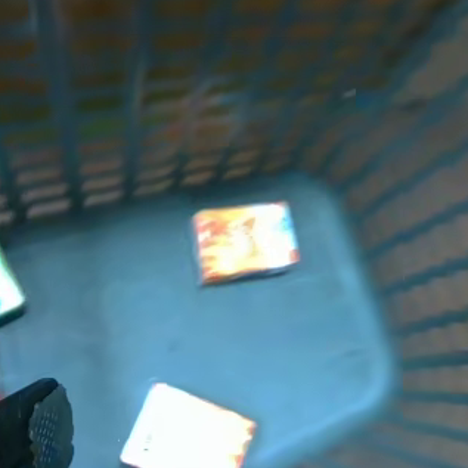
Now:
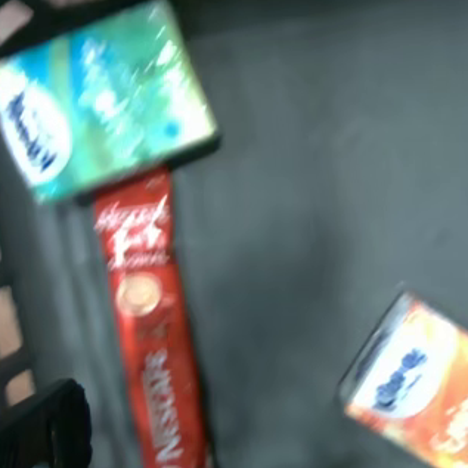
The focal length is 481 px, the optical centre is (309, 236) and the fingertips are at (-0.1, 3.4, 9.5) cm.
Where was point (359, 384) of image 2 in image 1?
[132, 445]
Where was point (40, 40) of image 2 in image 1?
out of view
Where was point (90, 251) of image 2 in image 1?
out of view
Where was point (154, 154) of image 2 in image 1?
out of view
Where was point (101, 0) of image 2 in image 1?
out of view
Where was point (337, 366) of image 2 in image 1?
[118, 440]
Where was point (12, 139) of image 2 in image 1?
out of view
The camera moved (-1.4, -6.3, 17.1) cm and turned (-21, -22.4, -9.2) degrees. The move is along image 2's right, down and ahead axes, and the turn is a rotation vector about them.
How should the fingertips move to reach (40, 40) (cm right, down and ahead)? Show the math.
Match in image 1: out of view, so can't triangulate
Depth ~ 18.9 cm
Right of the camera ~ -10.7 cm
Down from the camera ~ -7.8 cm
From the fingertips = (right, down, depth) - fingertips = (-10.7, -7.8, 18.9) - (-0.1, 3.4, 9.5) = (-10.6, -11.2, 9.4) cm
Would the fingertips close on that exact spot? no
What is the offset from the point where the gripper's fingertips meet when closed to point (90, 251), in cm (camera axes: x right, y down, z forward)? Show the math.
Match in image 1: out of view, so can't triangulate
Depth ~ 20.6 cm
Right of the camera = (x - centre x) * depth / focal length = (90 - 309) * 20.6 / 481 = -9.4 cm
Down from the camera = (y - centre y) * depth / focal length = (251 - 236) * 20.6 / 481 = 0.6 cm
From the fingertips = (right, down, depth) - fingertips = (-9.4, 0.6, 20.6) - (-0.1, 3.4, 9.5) = (-9.3, -2.8, 11.1) cm
Would the fingertips close on that exact spot? no
